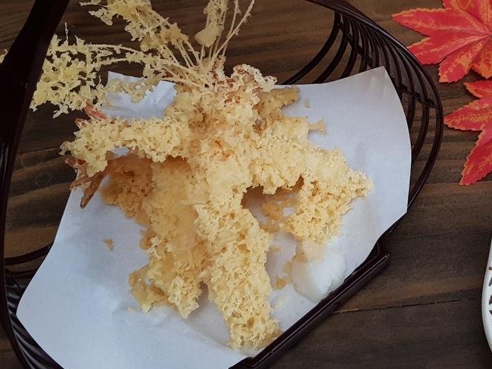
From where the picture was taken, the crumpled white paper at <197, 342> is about 38.1 cm away.
